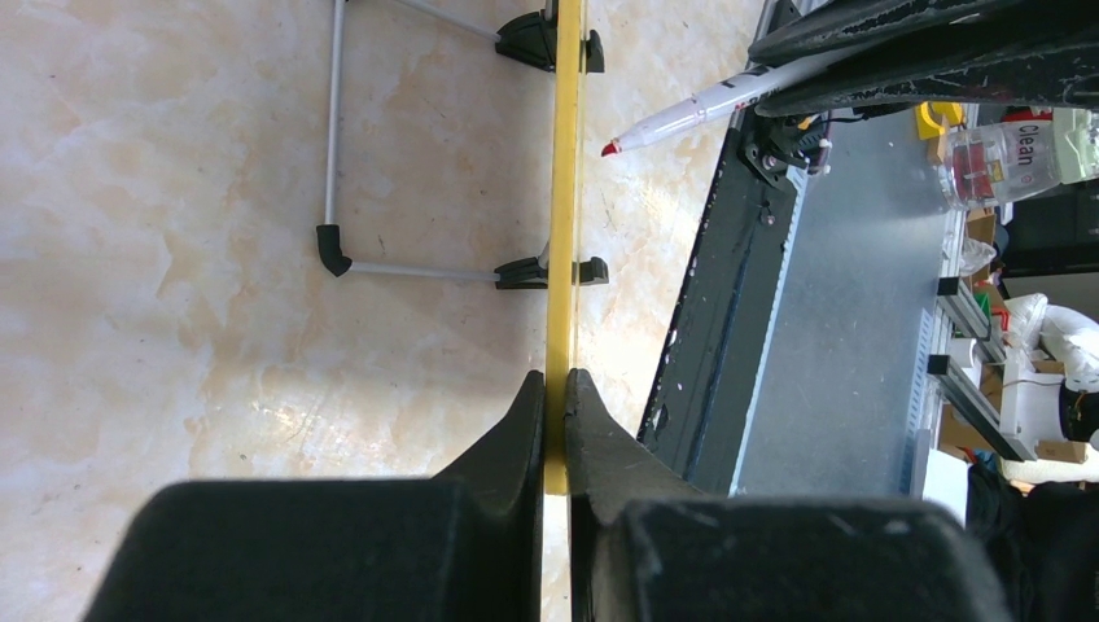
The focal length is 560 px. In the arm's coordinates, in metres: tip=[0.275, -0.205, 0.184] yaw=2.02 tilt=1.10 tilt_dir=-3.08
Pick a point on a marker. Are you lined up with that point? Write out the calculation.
Marker: pixel (738, 91)
Going straight down, the gripper lands at: (359, 374)
Error right in the image ~ 0.050 m
Error up in the image ~ 0.088 m
Image right, in the arm's axes = (cos(yaw), sin(yaw)) = (cos(2.02), sin(2.02)) = (-0.434, 0.901)
Image up, in the arm's axes = (-sin(yaw), cos(yaw)) = (-0.901, -0.434)
Move = error right * image right + error up * image up = 0.050 * (-0.434, 0.901) + 0.088 * (-0.901, -0.434) = (-0.101, 0.007) m
Target = tip + move = (0.275, -0.205) + (-0.101, 0.007) = (0.174, -0.198) m
Distance to move = sqrt((-0.101)**2 + 0.007**2) = 0.101 m
Lined up (within 0.02 m)? 0.101 >= 0.02, so no
